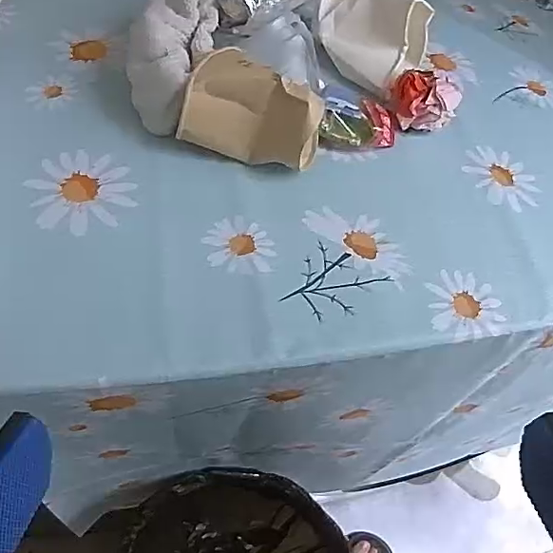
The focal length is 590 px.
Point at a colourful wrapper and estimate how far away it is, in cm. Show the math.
Position in the image: (427, 100)
Opposite edges: (391, 100), (460, 100)
Size in the image = 460 - 391 = 69 px
True size ≈ 5.1 cm
Depth = focal length × true size / size in the image = 590 × 5.1 / 69 = 43.6 cm
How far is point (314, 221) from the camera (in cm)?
36.3
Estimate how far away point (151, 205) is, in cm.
34.1
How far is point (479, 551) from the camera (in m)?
1.119
